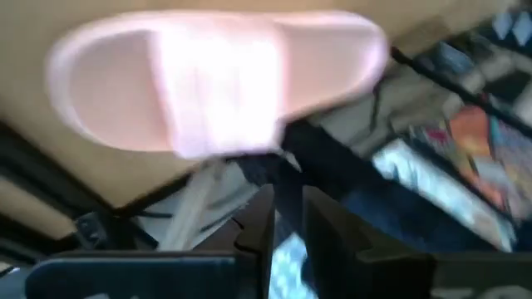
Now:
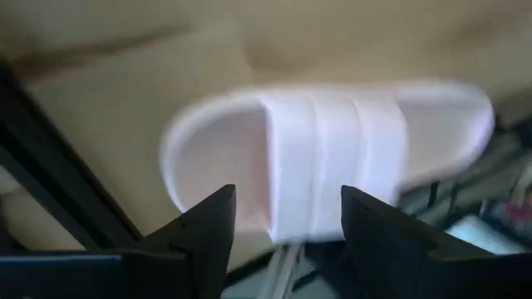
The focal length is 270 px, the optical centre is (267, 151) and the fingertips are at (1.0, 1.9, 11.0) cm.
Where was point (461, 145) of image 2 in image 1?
[356, 74]
